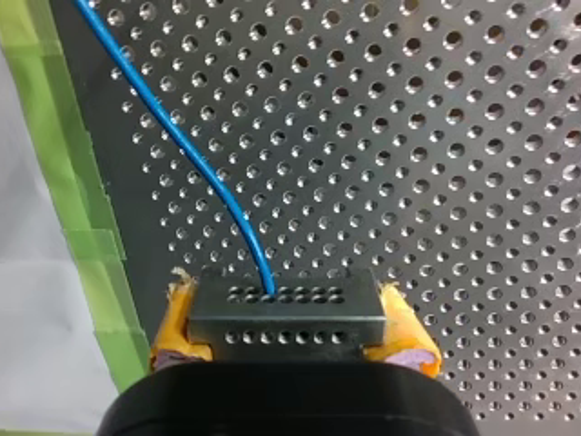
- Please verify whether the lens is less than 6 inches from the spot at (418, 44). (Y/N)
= N.
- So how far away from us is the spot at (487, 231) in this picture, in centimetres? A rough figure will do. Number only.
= 33
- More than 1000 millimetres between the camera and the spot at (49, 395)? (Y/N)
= N.
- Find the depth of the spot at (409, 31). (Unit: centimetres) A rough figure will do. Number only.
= 29
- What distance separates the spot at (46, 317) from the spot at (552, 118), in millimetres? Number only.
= 392
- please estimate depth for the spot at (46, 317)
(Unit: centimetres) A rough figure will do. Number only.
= 44
